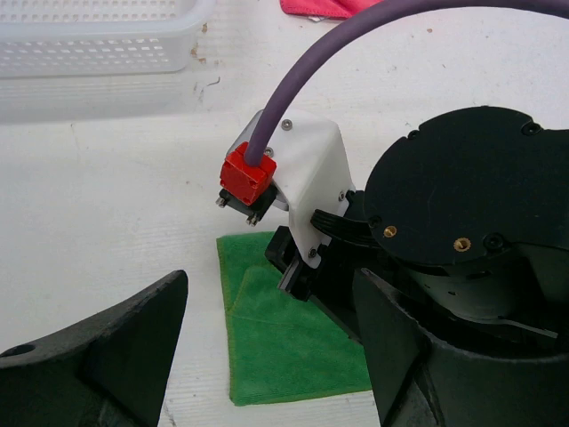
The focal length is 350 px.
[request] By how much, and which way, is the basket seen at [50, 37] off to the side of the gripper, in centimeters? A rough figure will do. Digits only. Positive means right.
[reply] -16
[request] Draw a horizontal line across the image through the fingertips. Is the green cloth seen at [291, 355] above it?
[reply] no
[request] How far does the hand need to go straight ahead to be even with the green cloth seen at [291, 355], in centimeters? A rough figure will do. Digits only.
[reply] 3
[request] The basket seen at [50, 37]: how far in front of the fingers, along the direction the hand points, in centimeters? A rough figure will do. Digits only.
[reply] 17
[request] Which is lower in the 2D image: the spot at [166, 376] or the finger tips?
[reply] the spot at [166, 376]
